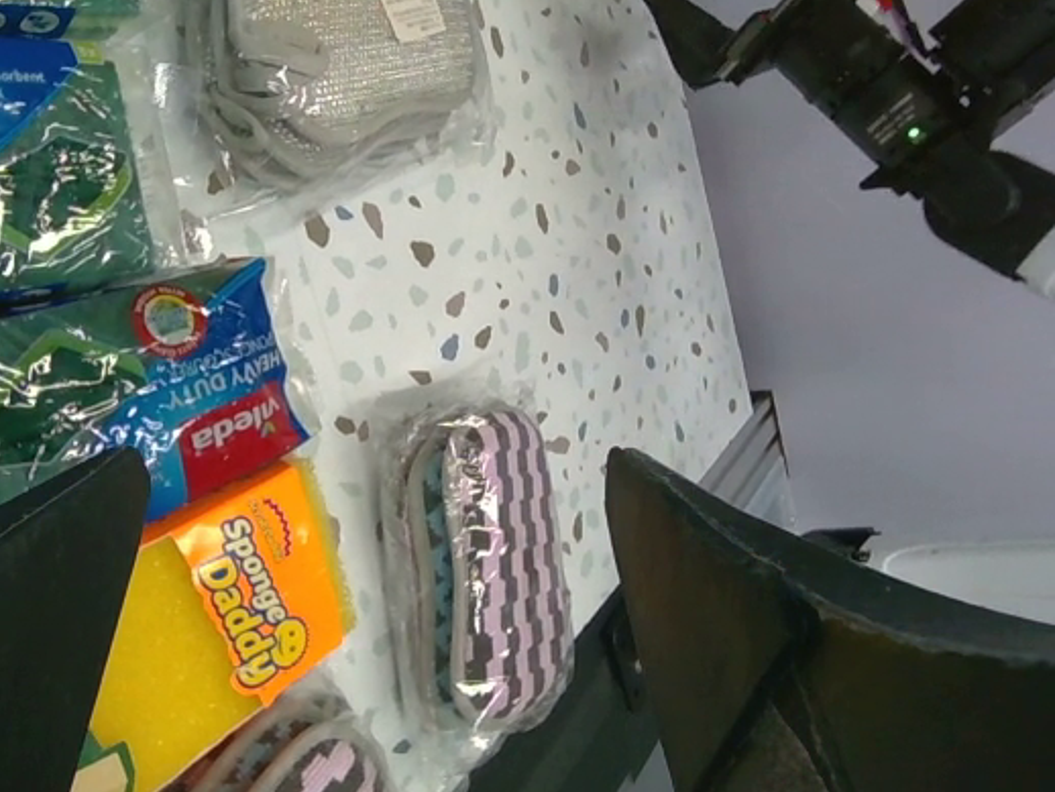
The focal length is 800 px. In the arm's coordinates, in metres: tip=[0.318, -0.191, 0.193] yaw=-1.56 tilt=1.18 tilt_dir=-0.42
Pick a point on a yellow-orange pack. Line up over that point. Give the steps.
Yellow-orange pack: pixel (210, 617)
Where the gripper would land: (91, 458)
Error right in the picture: about 0.042 m
Error up in the picture: about -0.050 m
Picture right, in the arm's axes = (cos(yaw), sin(yaw)) = (cos(-1.56), sin(-1.56)) = (0.011, -1.000)
Picture up, in the arm's axes = (-sin(yaw), cos(yaw)) = (1.000, 0.011)
Move = error right * picture right + error up * picture up = 0.042 * (0.011, -1.000) + (-0.050) * (1.000, 0.011) = (-0.050, -0.043) m
Goal = tip + move = (0.318, -0.191) + (-0.050, -0.043) = (0.268, -0.234) m
Length of the move = sqrt((-0.050)^2 + (-0.043)^2) = 0.066 m
Lined up to begin with (within 0.02 m)? 0.066 >= 0.02, so no
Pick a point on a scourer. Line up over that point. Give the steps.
Scourer: pixel (345, 7)
Where the gripper would land: (91, 458)
Error right in the picture: about 0.099 m
Error up in the picture: about 0.187 m
Picture right, in the arm's axes = (cos(yaw), sin(yaw)) = (cos(-1.56), sin(-1.56)) = (0.011, -1.000)
Picture up, in the arm's axes = (-sin(yaw), cos(yaw)) = (1.000, 0.011)
Move = error right * picture right + error up * picture up = 0.099 * (0.011, -1.000) + 0.187 * (1.000, 0.011) = (0.188, -0.097) m
Goal = tip + move = (0.318, -0.191) + (0.188, -0.097) = (0.506, -0.288) m
Length of the move = sqrt(0.188^2 + (-0.097)^2) = 0.212 m
Lined up to begin with (within 0.02 m)? 0.212 >= 0.02, so no
